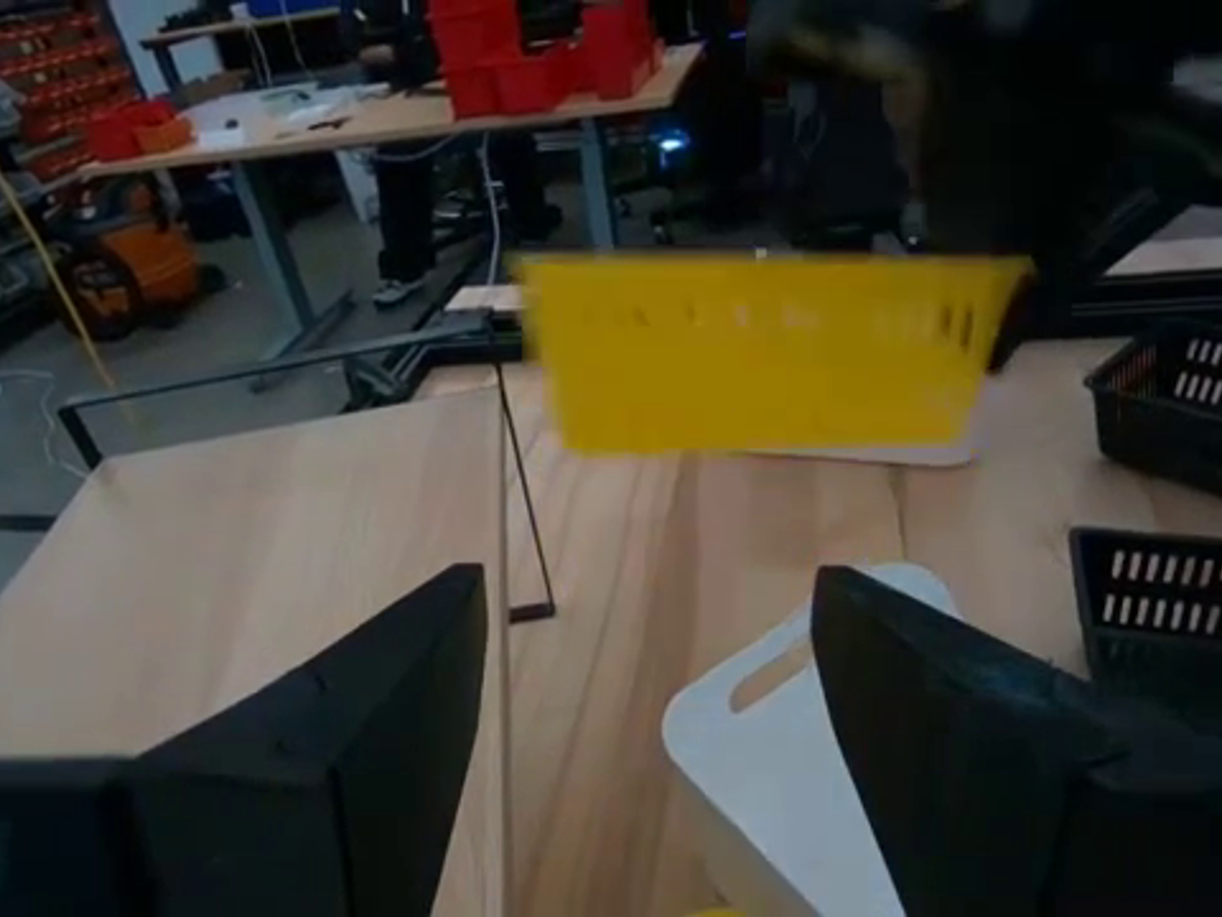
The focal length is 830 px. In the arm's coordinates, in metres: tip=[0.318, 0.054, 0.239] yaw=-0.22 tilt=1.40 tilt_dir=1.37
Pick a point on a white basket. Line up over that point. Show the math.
White basket: pixel (790, 844)
Spot straight below the gripper: below the picture
Offset right in the picture ≈ 0.027 m
Offset up in the picture ≈ 0.077 m
Picture right, in the arm's axes = (cos(yaw), sin(yaw)) = (cos(-0.22), sin(-0.22)) = (0.976, -0.218)
Picture up, in the arm's axes = (-sin(yaw), cos(yaw)) = (0.218, 0.976)
Move = offset right · picture right + offset up · picture up = 0.027 · (0.976, -0.218) + 0.077 · (0.218, 0.976) = (0.043, 0.069) m
New position = tip + move = (0.318, 0.054) + (0.043, 0.069) = (0.361, 0.123) m
Distance to move = √(0.043² + 0.069²) = 0.081 m
Already lined up (within 0.02 m)? 0.081 ≥ 0.02, so no
